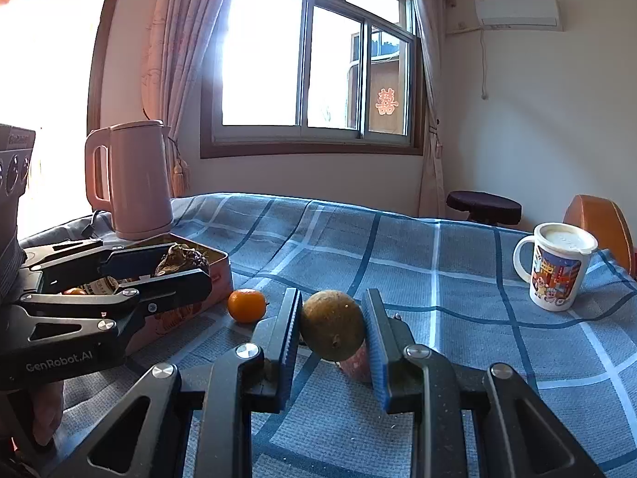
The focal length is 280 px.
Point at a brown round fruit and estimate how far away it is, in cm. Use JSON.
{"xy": [333, 324], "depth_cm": 9.8}
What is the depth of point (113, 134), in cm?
40.3
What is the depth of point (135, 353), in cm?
19.6
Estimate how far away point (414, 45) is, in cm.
200.1
